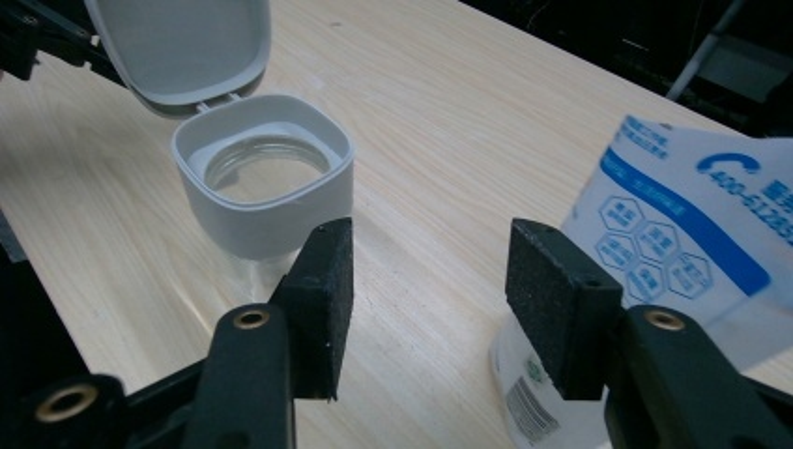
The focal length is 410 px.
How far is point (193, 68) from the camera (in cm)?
20.2
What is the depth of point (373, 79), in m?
0.435
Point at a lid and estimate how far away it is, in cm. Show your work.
Position in the image: (186, 45)
Edges: (111, 58), (266, 58)
Size in the image = 266 - 111 = 155 px
Real size ≈ 7.2 cm
Depth = focal length * real size / size in the image = 410 * 7.2 / 155 = 19.0 cm
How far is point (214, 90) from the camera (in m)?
0.210
